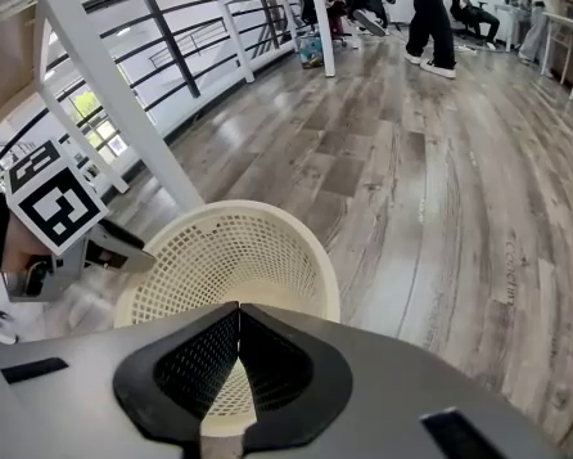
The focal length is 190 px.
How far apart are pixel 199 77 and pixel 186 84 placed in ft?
0.478

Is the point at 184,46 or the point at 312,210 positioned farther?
the point at 184,46

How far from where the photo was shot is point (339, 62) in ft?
4.374

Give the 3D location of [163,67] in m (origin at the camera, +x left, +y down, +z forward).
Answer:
(0.739, -1.053, 0.824)

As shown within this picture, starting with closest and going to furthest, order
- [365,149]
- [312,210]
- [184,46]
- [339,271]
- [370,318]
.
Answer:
[370,318], [339,271], [312,210], [365,149], [184,46]

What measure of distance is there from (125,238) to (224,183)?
510 mm

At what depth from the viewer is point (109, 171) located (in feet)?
2.212

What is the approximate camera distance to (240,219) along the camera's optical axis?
26.9 centimetres

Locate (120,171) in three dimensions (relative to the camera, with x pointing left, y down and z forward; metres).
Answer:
(0.919, -0.316, 0.794)

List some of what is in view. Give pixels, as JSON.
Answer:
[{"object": "basket", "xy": [226, 257]}]

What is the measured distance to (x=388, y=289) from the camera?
0.412 meters

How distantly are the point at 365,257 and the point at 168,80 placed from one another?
1.513 meters

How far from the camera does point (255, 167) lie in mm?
701

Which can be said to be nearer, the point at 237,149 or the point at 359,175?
the point at 359,175

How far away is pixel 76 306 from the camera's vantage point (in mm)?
441

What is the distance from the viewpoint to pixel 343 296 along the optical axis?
0.421 m

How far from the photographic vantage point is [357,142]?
69.0cm

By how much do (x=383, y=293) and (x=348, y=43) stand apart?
2841mm
